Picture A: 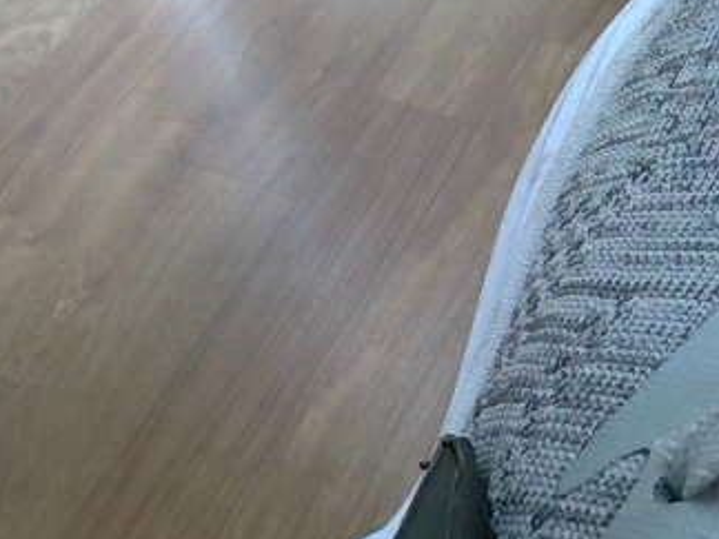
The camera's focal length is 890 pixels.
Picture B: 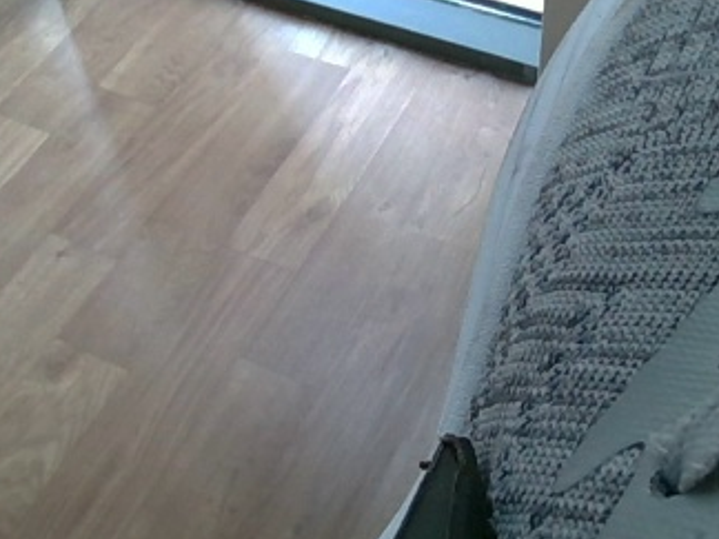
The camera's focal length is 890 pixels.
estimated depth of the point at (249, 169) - 118 centimetres
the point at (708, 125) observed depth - 10 centimetres
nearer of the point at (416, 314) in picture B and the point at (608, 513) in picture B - the point at (608, 513) in picture B
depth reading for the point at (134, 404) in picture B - 98 centimetres
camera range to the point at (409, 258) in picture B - 106 centimetres
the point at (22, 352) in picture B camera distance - 105 centimetres
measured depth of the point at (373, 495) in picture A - 57 centimetres
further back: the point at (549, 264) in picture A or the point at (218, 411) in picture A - the point at (218, 411) in picture A
